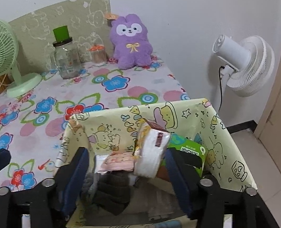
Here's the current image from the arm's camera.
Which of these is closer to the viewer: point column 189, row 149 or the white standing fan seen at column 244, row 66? point column 189, row 149
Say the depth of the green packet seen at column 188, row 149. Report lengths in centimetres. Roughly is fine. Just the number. 19
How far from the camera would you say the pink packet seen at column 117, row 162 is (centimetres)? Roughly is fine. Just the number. 19
